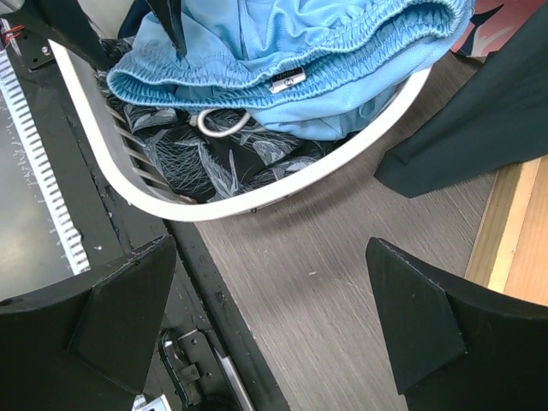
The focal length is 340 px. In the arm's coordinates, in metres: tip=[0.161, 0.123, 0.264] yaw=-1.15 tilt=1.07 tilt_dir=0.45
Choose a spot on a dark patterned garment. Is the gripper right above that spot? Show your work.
Dark patterned garment: at (206, 169)
Going straight down, the gripper lands at: (282, 261)
Error right in the image ~ -0.067 m
Error up in the image ~ 0.080 m
Image right, in the arm's axes = (cos(yaw), sin(yaw)) = (cos(-1.15), sin(-1.15)) = (0.408, -0.913)
Image up, in the arm's axes = (-sin(yaw), cos(yaw)) = (0.913, 0.408)
Move = error right * image right + error up * image up = -0.067 * (0.408, -0.913) + 0.080 * (0.913, 0.408) = (0.046, 0.094) m
Target = tip + move = (0.161, 0.123) + (0.046, 0.094) = (0.207, 0.217) m
Length of the move = sqrt(0.046**2 + 0.094**2) = 0.105 m
Lined up (within 0.02 m)? 0.105 >= 0.02, so no
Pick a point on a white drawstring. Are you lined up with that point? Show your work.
White drawstring: at (217, 134)
Going straight down, the gripper lands at: (282, 261)
Error right in the image ~ -0.058 m
Error up in the image ~ 0.115 m
Image right, in the arm's axes = (cos(yaw), sin(yaw)) = (cos(-1.15), sin(-1.15)) = (0.408, -0.913)
Image up, in the arm's axes = (-sin(yaw), cos(yaw)) = (0.913, 0.408)
Move = error right * image right + error up * image up = -0.058 * (0.408, -0.913) + 0.115 * (0.913, 0.408) = (0.081, 0.100) m
Target = tip + move = (0.161, 0.123) + (0.081, 0.100) = (0.242, 0.223) m
Length of the move = sqrt(0.081**2 + 0.100**2) = 0.129 m
Lined up (within 0.02 m)? 0.129 >= 0.02, so no
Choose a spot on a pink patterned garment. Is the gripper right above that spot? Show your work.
Pink patterned garment: at (497, 19)
Going straight down, the gripper lands at: (282, 261)
Error right in the image ~ 0.258 m
Error up in the image ~ 0.285 m
Image right, in the arm's axes = (cos(yaw), sin(yaw)) = (cos(-1.15), sin(-1.15)) = (0.408, -0.913)
Image up, in the arm's axes = (-sin(yaw), cos(yaw)) = (0.913, 0.408)
Move = error right * image right + error up * image up = 0.258 * (0.408, -0.913) + 0.285 * (0.913, 0.408) = (0.365, -0.119) m
Target = tip + move = (0.161, 0.123) + (0.365, -0.119) = (0.526, 0.004) m
Length of the move = sqrt(0.365**2 + (-0.119)**2) = 0.384 m
Lined up (within 0.02 m)? 0.384 >= 0.02, so no
